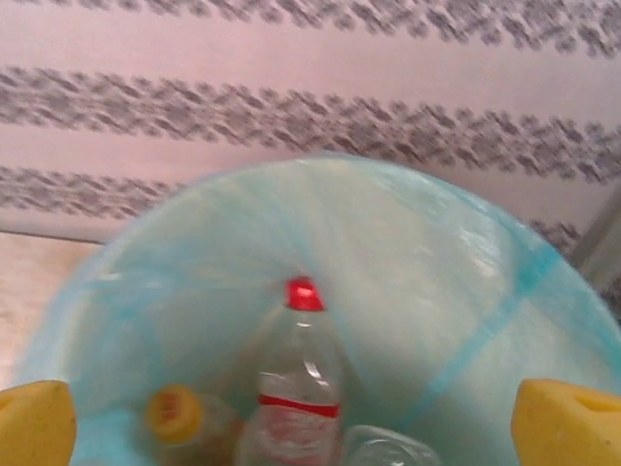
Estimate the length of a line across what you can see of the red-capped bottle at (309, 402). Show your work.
Actual size ≈ 5.6 cm
Opposite edges: (259, 394), (339, 408)
Size in the image = √((339 − 259)² + (408 − 394)²) = 81 px
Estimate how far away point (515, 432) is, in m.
0.094
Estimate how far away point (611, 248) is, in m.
0.538
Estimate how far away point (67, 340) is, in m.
0.224
